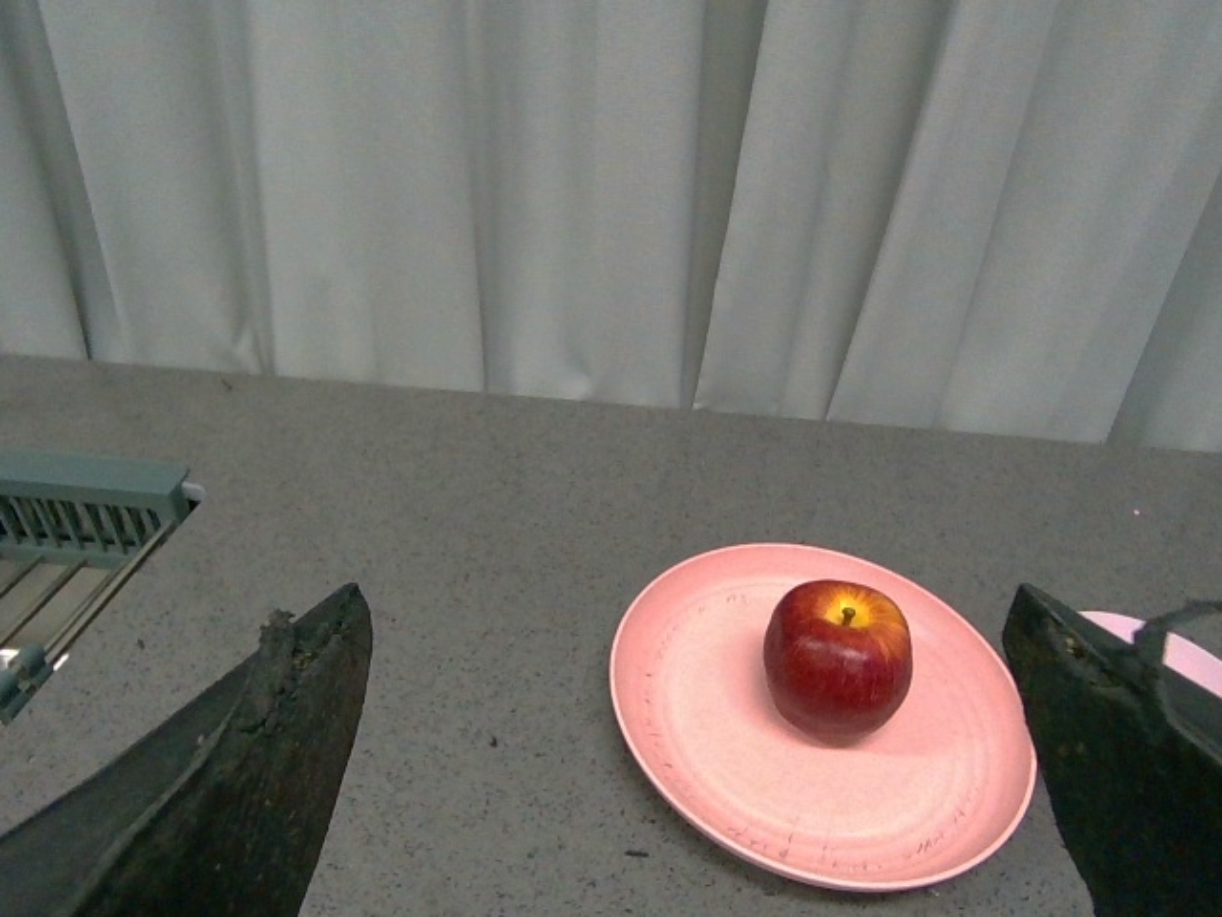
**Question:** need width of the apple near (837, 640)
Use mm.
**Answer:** 73 mm.

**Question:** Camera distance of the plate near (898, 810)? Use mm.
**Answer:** 384 mm.

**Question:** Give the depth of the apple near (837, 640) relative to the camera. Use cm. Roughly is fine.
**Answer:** 38 cm.

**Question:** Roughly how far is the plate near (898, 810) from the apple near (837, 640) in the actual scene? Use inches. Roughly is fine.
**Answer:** 4 in.

